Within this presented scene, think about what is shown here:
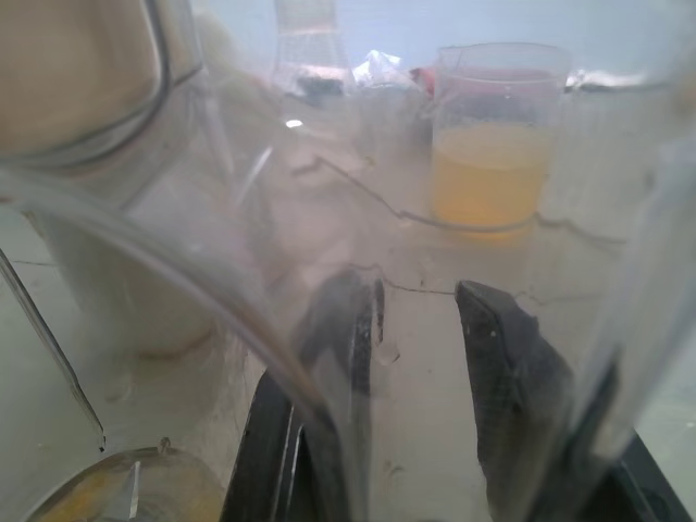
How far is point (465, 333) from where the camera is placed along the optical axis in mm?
81

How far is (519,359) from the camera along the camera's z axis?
68 millimetres

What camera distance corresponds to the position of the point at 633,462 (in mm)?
62

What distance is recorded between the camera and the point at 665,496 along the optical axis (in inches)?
2.27

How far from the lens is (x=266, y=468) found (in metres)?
0.058

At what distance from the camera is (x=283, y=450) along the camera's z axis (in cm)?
6.0
